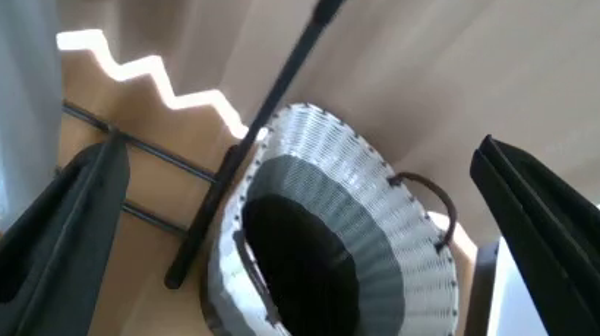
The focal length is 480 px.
- what is distance of the point at [473, 273] to the camera
- roughly 1365 millimeters
- I'd like the distance from the camera to the point at [85, 85].
- roughly 1125 millimeters
- Find out if the point at [433, 253] is farther than 1900 millimeters from the camera
True or false?
- false
- Pick the nearer of the point at [240, 22] and the point at [174, 120].
- the point at [240, 22]
- Farther one, the point at [438, 285] or the point at [571, 162]?
- the point at [571, 162]
- I'm wondering how far the point at [473, 273] is from the point at [571, 162].
- roughly 462 millimeters
